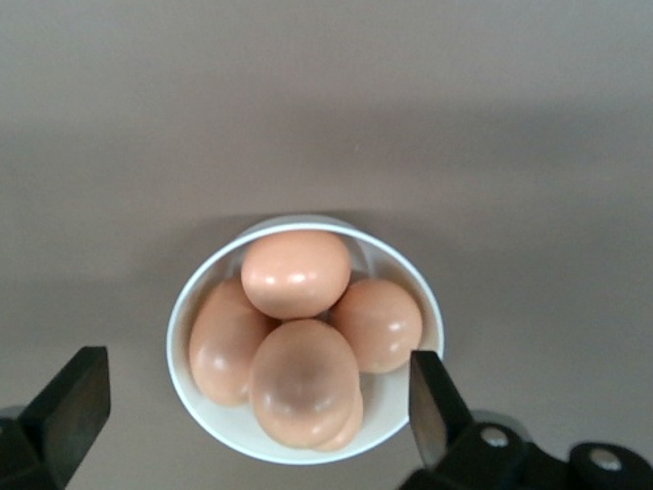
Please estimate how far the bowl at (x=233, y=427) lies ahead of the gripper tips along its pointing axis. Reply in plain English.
In the gripper's forward direction, the gap from the tips to the bowl at (x=233, y=427) measures 2.5 inches.

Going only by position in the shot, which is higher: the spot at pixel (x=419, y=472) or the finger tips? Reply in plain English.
In the shot, the finger tips appear higher than the spot at pixel (x=419, y=472).

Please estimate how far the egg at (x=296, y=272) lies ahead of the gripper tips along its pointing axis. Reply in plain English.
In the gripper's forward direction, the gap from the tips to the egg at (x=296, y=272) measures 1.9 inches.

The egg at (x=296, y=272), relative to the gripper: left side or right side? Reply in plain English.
The lateral correction needed for the egg at (x=296, y=272) is to the right.

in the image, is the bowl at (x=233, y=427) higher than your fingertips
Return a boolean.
False.

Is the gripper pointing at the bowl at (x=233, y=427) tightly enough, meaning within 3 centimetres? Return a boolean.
false

